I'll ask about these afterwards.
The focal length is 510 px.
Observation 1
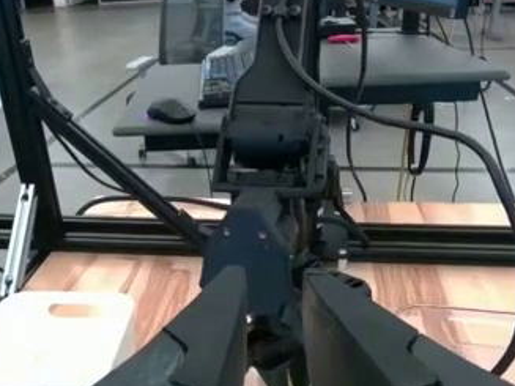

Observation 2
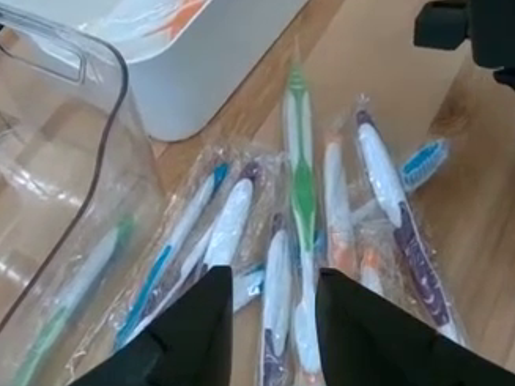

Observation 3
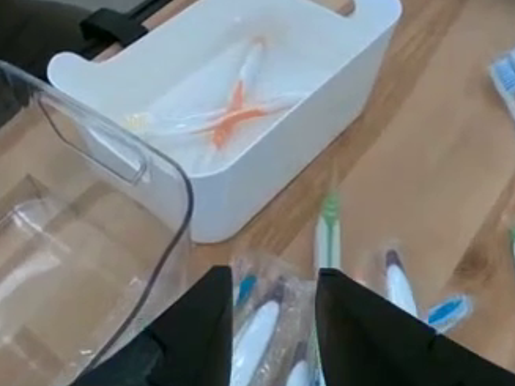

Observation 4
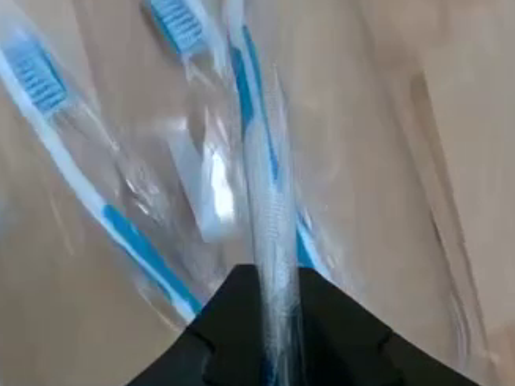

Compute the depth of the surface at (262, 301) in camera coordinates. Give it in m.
0.087 meters
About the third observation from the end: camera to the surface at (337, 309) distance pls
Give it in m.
0.088 meters
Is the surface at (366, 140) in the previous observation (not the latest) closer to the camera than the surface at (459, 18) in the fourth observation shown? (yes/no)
no
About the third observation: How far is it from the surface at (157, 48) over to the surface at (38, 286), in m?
0.181 meters
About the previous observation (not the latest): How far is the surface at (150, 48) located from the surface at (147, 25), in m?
0.103 meters
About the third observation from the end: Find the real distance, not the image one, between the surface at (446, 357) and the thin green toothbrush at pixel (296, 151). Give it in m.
0.219 meters
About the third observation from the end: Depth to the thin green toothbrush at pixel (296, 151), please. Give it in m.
0.283 meters
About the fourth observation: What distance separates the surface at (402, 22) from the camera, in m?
0.215 meters
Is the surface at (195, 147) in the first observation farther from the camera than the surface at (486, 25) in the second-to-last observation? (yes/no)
yes
